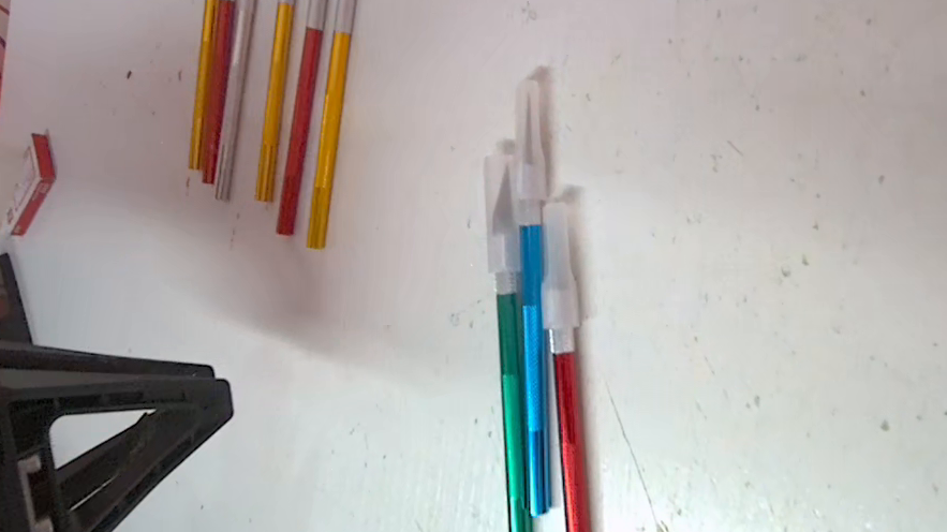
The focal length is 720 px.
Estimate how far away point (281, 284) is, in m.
0.356
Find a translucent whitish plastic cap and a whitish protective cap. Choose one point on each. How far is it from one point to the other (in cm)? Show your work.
Translucent whitish plastic cap: at (532, 180), depth ≈ 26.0 cm
Whitish protective cap: at (561, 292), depth ≈ 24.9 cm
Offset in the image plane ≈ 3.8 cm
Depth offset = 26.0 - 24.9 = 1.1 cm
Distance = √(offset in the image plane² + depth offset²) = √(3.8² + 1.1²) = 4.0 cm
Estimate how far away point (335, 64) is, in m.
0.334
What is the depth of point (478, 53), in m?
0.289
